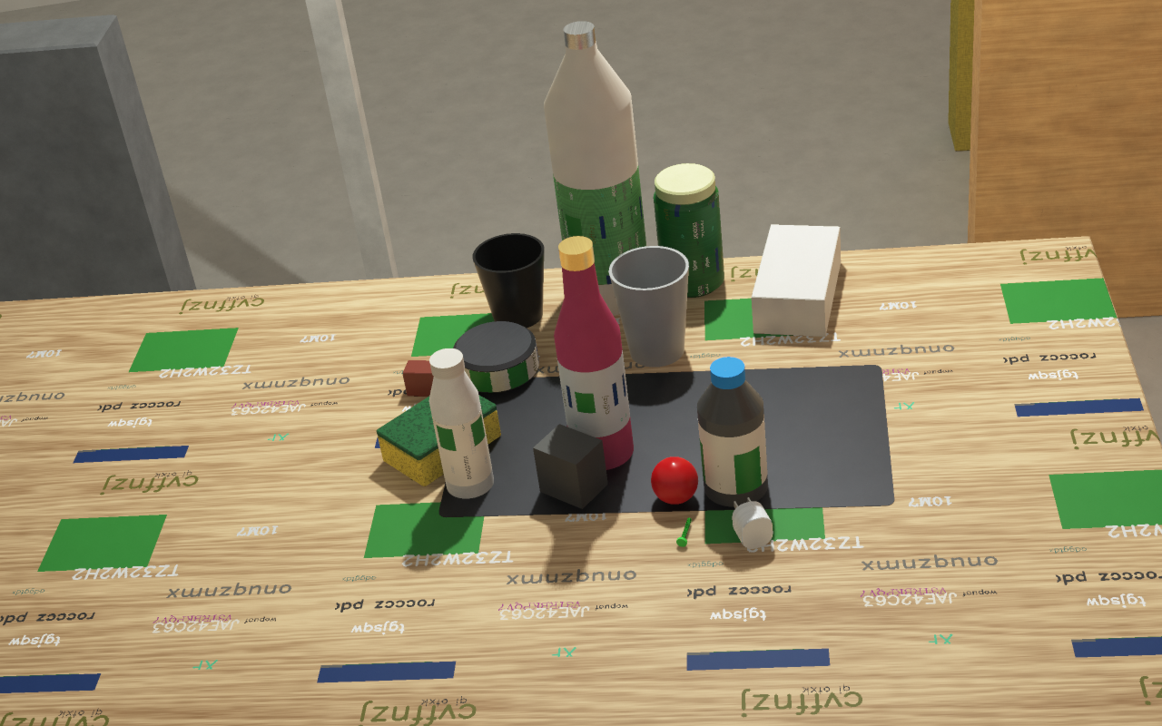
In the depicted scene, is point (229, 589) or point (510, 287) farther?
point (510, 287)

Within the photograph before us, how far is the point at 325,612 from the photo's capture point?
1470 mm

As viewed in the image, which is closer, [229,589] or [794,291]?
[229,589]

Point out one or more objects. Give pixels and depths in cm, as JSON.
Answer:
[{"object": "bottle", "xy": [591, 357], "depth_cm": 150.6}, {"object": "cup", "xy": [652, 308], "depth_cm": 165.3}]

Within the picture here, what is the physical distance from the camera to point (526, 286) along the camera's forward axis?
1750mm

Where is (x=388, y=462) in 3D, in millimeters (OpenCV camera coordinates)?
(-185, 95, 1622)

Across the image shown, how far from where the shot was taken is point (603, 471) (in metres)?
1.553

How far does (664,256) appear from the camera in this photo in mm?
1699

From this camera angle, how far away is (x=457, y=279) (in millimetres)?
1880

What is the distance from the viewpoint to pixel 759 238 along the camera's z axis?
3414 millimetres

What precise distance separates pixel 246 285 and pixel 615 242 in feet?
6.202

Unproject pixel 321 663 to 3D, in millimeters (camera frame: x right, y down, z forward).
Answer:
(-218, 253, 1420)

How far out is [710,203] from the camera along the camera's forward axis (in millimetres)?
1736

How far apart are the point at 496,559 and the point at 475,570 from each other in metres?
0.022

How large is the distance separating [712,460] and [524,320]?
35.6 centimetres

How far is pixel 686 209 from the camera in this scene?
1.730 m

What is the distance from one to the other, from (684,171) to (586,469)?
0.385m

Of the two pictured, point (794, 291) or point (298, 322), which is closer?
point (794, 291)
